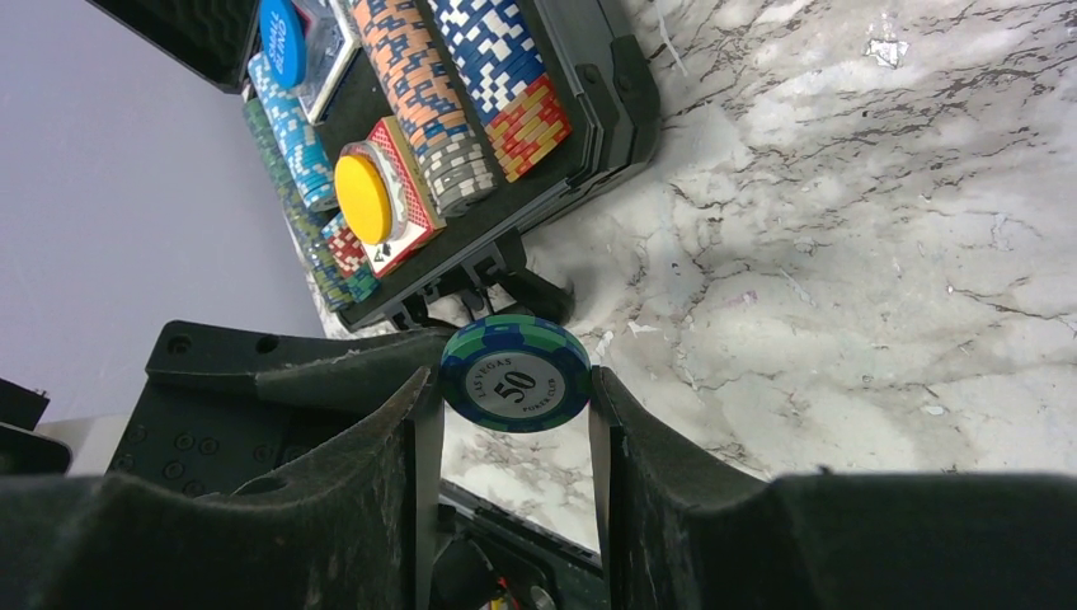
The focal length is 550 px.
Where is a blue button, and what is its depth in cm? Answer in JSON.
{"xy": [282, 28], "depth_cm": 30.2}
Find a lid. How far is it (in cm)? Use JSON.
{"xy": [203, 31], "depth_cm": 41.8}
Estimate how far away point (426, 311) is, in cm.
37.3
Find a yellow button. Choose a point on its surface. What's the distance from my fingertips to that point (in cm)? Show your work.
Where the fingertips would meet: at (522, 378), depth ≈ 14.9 cm
Yellow button: at (357, 178), depth ≈ 29.3 cm
Forward = object depth - fingertip depth = 29.3 - 14.9 = 14.4 cm
Right of the fingertips ≈ -9.3 cm
Down from the fingertips ≈ -8.8 cm
Distance = sqrt(forward^2 + right^2 + down^2) = sqrt(14.4^2 + (-9.3)^2 + (-8.8)^2) = 19.3 cm
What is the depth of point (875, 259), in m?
0.194
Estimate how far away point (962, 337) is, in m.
0.183
